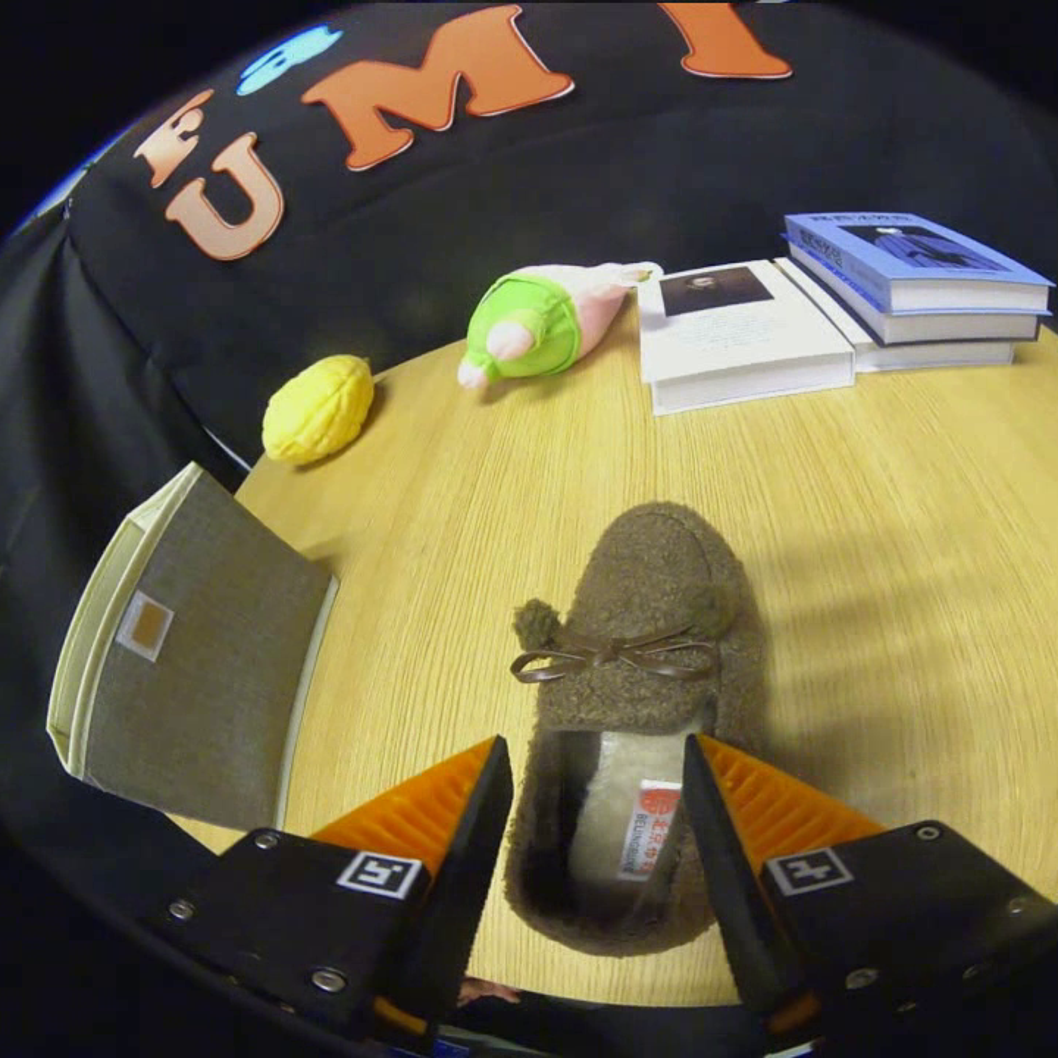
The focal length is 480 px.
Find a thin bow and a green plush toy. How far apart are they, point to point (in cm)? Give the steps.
Thin bow: at (576, 651), depth ≈ 16.6 cm
Green plush toy: at (550, 303), depth ≈ 37.6 cm
Offset in the image plane ≈ 29.4 cm
Depth offset = 37.6 - 16.6 = 21.0 cm
Distance = sqrt(offset in the image plane^2 + depth offset^2) = sqrt(29.4^2 + 21.0^2) = 36.1 cm
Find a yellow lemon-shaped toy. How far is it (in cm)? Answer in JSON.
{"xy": [309, 428], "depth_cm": 49.3}
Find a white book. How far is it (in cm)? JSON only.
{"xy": [739, 343], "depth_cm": 34.0}
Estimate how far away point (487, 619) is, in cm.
30.7
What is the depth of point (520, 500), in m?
0.369
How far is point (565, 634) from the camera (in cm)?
17.5
